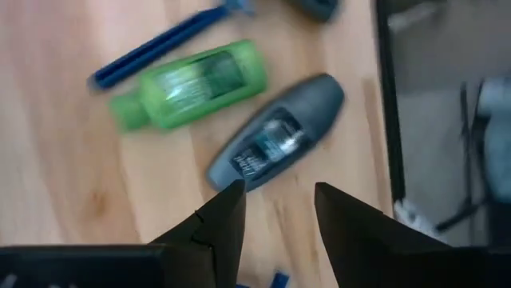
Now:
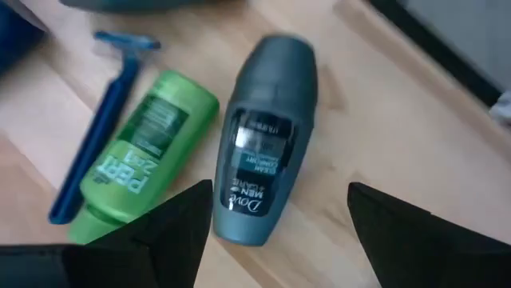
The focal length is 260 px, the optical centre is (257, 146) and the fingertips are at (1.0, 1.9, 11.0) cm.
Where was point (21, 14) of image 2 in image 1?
out of view
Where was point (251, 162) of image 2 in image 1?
[266, 145]
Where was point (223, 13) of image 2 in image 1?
[303, 25]
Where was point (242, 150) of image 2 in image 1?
[265, 133]
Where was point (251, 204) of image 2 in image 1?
[247, 170]
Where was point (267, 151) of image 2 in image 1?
[280, 145]
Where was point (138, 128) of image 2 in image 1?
[209, 71]
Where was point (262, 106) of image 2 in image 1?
[298, 114]
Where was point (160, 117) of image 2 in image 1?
[225, 71]
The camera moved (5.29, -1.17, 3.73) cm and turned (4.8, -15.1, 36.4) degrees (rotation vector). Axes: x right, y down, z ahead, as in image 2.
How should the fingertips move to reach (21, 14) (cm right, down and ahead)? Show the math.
Match in image 1: out of view, so can't triangulate
Depth ≈ 14.4 cm
Right of the camera ≈ -13.2 cm
Down from the camera ≈ -7.4 cm
From the fingertips = (right, down, depth) - fingertips = (-13.2, -7.4, 14.4) - (1.0, 1.9, 11.0) = (-14.2, -9.3, 3.4) cm
Between the fingers? no
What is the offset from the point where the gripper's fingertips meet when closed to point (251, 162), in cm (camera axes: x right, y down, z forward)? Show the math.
Match in image 1: (266, 145)
Lens distortion: small
Without the rotation = (266, 145) rotated by (-4.8, 15.1, -36.4) degrees = (337, 139)
Disparity in x = 337 - 251 = 86 px
Pixels from centre = 337 - 257 = 80 px
Depth = (focal length × move right - pixels from centre × move ahead) / disparity = (260 × 5.29 - 80 × 3.73) / 86 = (1375.4 - 298.4) / 86 = 1077 / 86 = 12.5 cm
Right of the camera = (x - centre x) × depth / focal length = (251 - 257) × 12.5 / 260 = -0.3 cm
Down from the camera = (y - centre y) × depth / focal length = (162 - 146) × 12.5 / 260 = 0.8 cm
From the fingertips = (right, down, depth) - fingertips = (-0.3, 0.8, 12.5) - (1.0, 1.9, 11.0) = (-1.3, -1.1, 1.5) cm
Between the fingers? no
